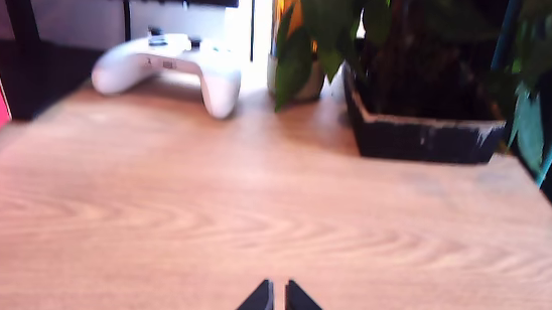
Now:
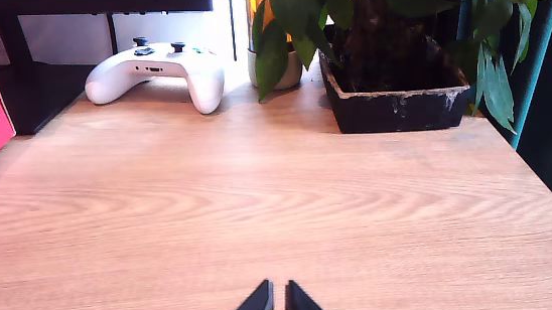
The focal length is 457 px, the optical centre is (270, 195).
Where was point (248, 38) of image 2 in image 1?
[270, 41]
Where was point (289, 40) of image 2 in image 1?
[315, 49]
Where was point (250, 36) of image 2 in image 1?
[273, 40]
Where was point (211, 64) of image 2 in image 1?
[227, 65]
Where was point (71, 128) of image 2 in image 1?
[71, 118]
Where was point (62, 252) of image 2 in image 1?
[44, 263]
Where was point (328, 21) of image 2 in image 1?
[359, 34]
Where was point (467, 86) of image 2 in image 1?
[502, 122]
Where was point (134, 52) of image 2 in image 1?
[148, 42]
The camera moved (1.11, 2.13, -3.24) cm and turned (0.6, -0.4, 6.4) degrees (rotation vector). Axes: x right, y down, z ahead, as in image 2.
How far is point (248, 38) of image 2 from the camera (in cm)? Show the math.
In image 1: (270, 41)
Lens distortion: small
With the camera's turn undone = (270, 41) rotated by (-0.6, 0.4, -6.4) degrees = (256, 47)
Shift in y = 47 - 38 = 9 px, too small to triangulate
Depth by eye ≈ 52.6 cm
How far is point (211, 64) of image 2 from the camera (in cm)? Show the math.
In image 1: (227, 65)
Lens distortion: small
With the camera's turn undone = (227, 65) rotated by (-0.6, 0.4, -6.4) degrees = (216, 76)
Shift in y = 76 - 64 = 12 px
Pixels from centre = 76 - 195 = -119 px
Depth = (focal length · move down - pixels from centre · move ahead) / shift = (457 · 2.13 - (-119) · (-3.24)) / 12 = (973.41 - 385.56) / 12 = 587.85 / 12 = 49.0 cm
